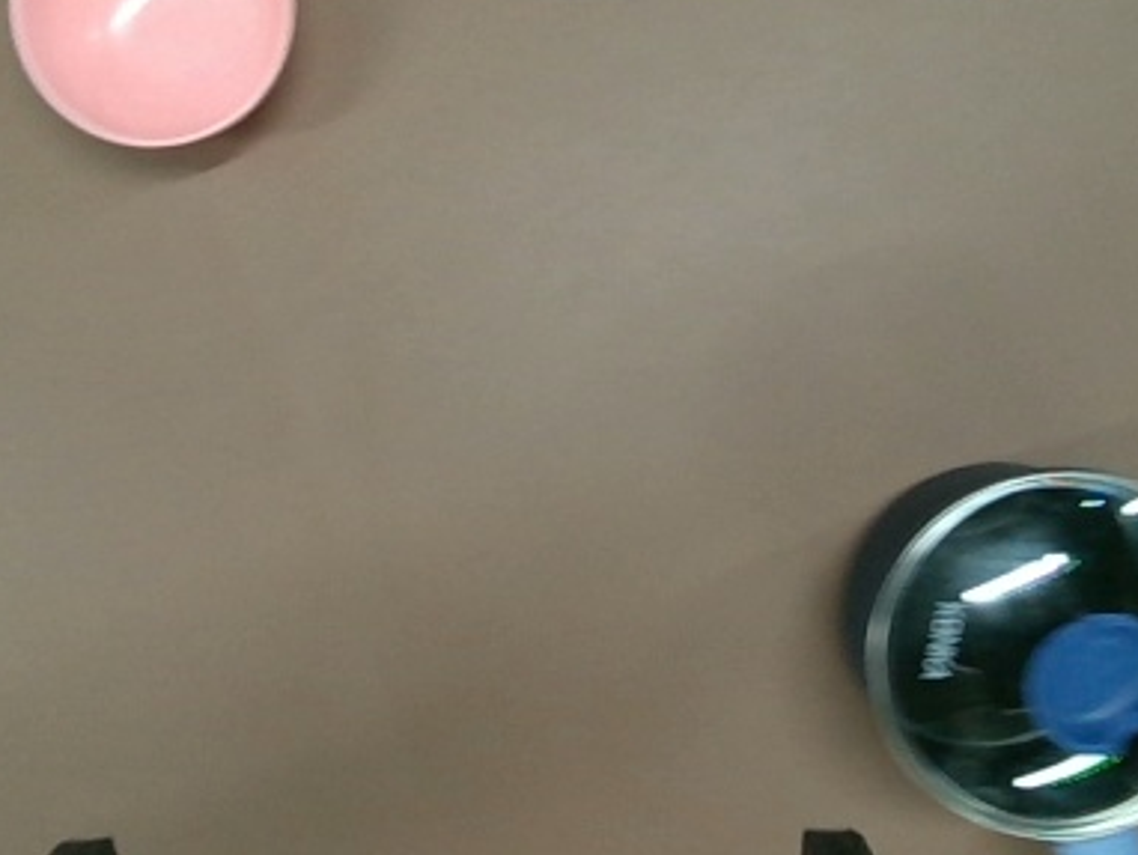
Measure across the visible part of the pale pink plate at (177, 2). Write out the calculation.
Real span ≈ 14.0 cm
Opposite edges: (10, 2), (293, 2)
Span in the image = 293 - 10 = 283 px
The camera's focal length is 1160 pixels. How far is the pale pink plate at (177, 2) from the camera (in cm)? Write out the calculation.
Depth = focal length × real span / span in the image = 1160 × 14.0 / 283 = 57.4 cm
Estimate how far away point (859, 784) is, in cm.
61.7
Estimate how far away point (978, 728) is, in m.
0.54
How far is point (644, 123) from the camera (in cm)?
59.6
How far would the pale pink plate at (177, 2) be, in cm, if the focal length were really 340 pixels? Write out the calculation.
Depth = focal length × real span / span in the image = 340 × 14.0 / 283 = 16.8 cm
